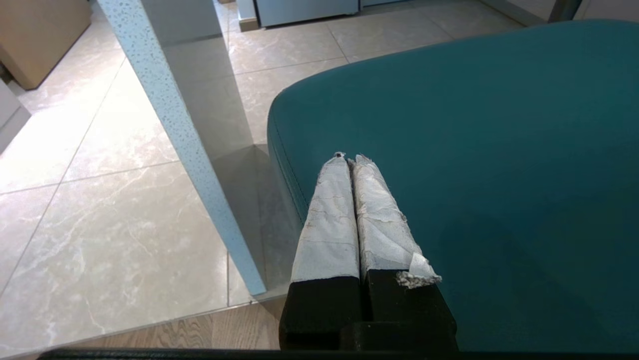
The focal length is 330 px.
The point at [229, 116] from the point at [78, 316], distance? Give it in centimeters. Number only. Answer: 64.0
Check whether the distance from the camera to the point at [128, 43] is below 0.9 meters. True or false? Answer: True
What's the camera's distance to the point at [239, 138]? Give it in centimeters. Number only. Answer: 86.8
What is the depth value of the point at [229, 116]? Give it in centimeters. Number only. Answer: 76.5
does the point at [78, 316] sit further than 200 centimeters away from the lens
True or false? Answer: False
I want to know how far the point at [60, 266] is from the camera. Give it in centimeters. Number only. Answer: 92.1
